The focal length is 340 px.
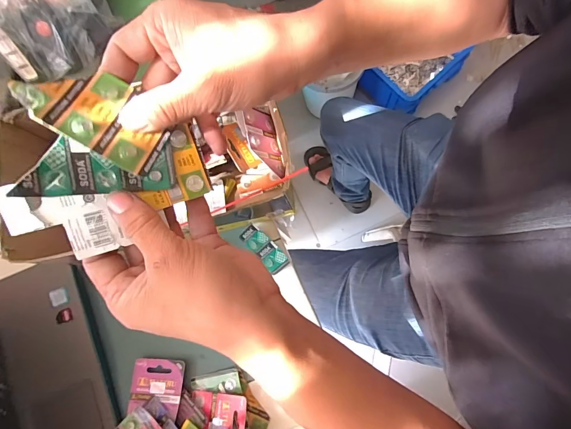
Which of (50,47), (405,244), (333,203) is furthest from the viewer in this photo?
(333,203)

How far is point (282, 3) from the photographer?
4.067ft

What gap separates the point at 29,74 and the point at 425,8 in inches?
15.73

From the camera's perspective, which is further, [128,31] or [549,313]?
[128,31]

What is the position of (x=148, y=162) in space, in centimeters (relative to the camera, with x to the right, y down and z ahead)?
(-8.5, -3.3, 22.3)

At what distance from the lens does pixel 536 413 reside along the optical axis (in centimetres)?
19.1

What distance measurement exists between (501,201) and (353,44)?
0.15m

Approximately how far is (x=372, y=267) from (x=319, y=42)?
1.235 feet

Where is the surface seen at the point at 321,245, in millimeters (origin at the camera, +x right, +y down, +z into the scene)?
(119, 100, 1075)

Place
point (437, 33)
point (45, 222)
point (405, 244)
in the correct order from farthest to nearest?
point (405, 244), point (437, 33), point (45, 222)

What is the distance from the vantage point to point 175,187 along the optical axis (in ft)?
0.78

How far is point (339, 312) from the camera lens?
0.53 metres

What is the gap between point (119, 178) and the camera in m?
0.22

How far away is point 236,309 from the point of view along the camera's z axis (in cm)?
19.1

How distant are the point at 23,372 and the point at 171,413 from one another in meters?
0.16

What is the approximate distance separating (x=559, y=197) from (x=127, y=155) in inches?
9.85

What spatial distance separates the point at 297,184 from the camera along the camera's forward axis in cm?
111.0

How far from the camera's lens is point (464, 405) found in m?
0.24

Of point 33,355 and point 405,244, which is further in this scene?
point 405,244

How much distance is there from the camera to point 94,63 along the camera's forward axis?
15.47 inches

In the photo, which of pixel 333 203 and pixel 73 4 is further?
pixel 333 203

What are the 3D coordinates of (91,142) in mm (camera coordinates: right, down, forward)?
(-111, -41, 206)

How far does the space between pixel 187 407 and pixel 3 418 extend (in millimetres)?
178
